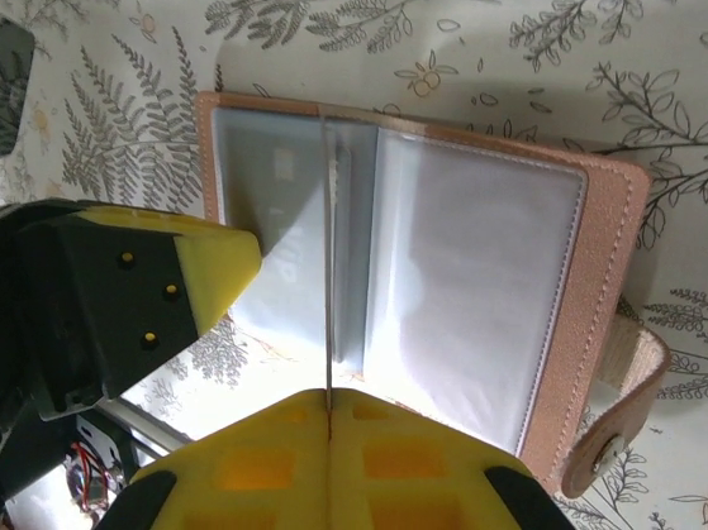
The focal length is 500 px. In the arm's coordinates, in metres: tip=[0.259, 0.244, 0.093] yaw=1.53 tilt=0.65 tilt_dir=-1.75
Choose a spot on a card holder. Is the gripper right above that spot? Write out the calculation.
Card holder: at (480, 248)
Going straight down, the gripper lands at: (466, 281)
Gap right in the image ≈ 0.003 m
Gap up in the image ≈ 0.011 m
Image right, in the arm's axes = (cos(yaw), sin(yaw)) = (cos(1.53), sin(1.53)) = (0.041, 0.999)
Image up, in the arm's axes = (-sin(yaw), cos(yaw)) = (-0.999, 0.041)
Move = gap right * image right + gap up * image up = 0.003 * (0.041, 0.999) + 0.011 * (-0.999, 0.041) = (-0.011, 0.003) m
New position = tip + move = (0.259, 0.244) + (-0.011, 0.003) = (0.248, 0.247) m
Length of the move = sqrt((-0.011)^2 + 0.003^2) = 0.011 m
Lined up (within 0.02 m)? 0.011 < 0.02, so yes
